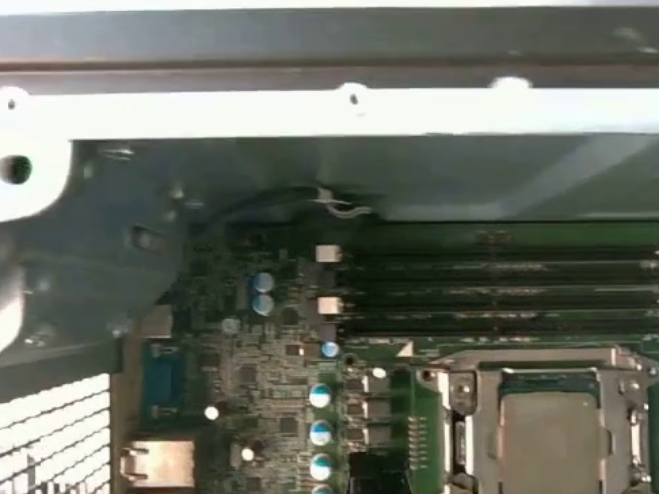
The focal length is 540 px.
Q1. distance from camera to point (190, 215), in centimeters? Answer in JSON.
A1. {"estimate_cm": 18.1}

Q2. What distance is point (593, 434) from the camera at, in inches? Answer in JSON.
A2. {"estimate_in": 8.2}

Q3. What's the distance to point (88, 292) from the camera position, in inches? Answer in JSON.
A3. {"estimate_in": 4.9}

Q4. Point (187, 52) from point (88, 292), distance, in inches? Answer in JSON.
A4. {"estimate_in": 2.7}

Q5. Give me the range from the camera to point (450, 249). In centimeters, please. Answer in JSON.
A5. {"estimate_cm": 22.5}

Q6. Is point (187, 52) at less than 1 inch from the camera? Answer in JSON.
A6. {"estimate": false}

